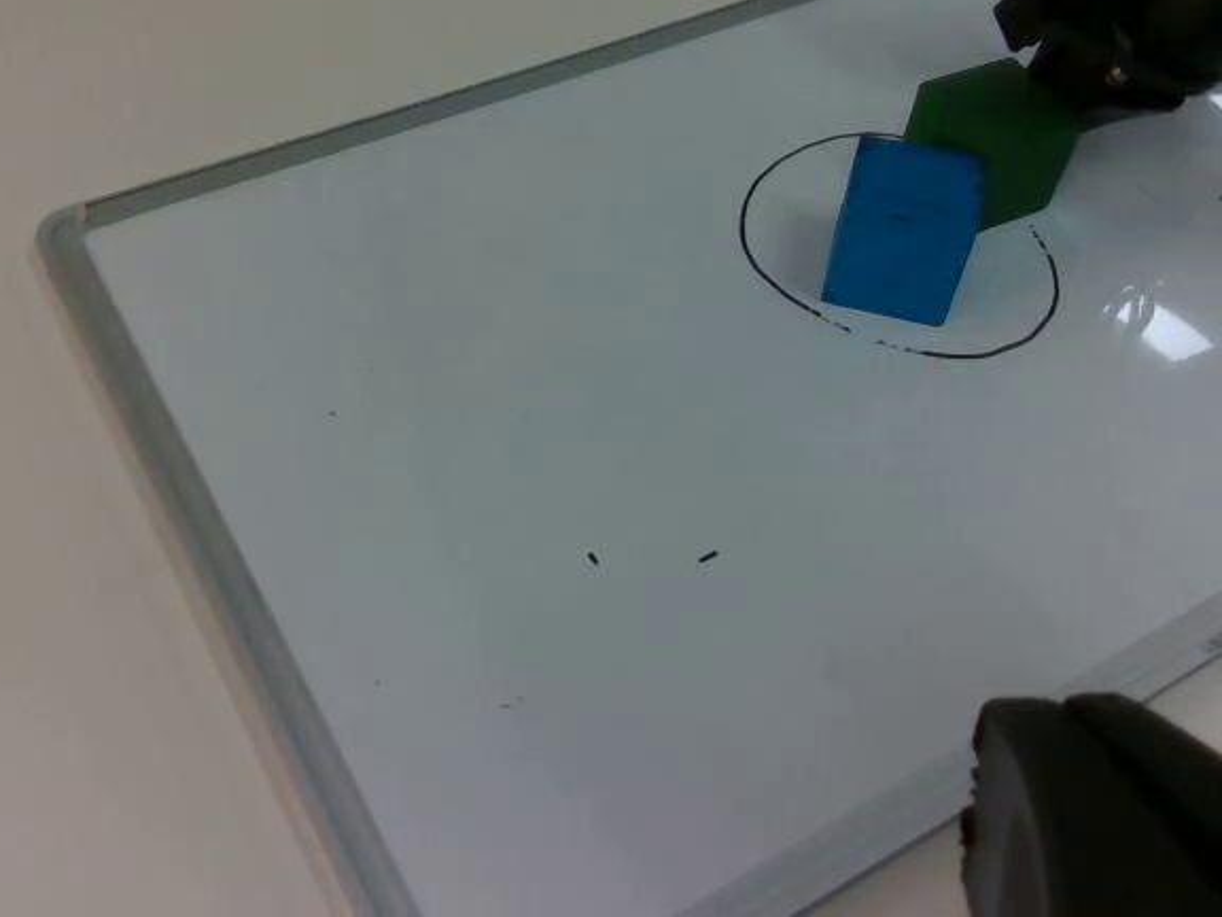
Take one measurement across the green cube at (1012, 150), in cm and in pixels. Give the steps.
Real size ≈ 7.1 cm
Edge pixels: (948, 76), (1052, 197)
Size in pixels = √((1052 - 948)² + (197 - 76)²) = 160 px
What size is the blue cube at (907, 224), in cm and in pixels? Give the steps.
Real size ≈ 6.6 cm
Edge pixels: (889, 314), (924, 148)
Size in pixels = √((924 - 889)² + (314 - 148)²) = 170 px
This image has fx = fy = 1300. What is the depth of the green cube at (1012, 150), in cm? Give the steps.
Depth = focal length · real size / size in pixels = 1300 · 7.1 / 160 = 57.7 cm
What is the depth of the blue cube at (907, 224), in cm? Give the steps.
Depth = focal length · real size / size in pixels = 1300 · 6.6 / 170 = 50.5 cm
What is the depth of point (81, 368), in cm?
50.4
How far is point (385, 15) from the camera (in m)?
0.668
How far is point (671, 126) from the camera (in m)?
0.612
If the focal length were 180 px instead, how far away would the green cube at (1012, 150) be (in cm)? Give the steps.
Depth = focal length · real size / size in pixels = 180 · 7.1 / 160 = 8.0 cm
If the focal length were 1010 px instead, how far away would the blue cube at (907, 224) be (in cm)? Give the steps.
Depth = focal length · real size / size in pixels = 1010 · 6.6 / 170 = 39.2 cm
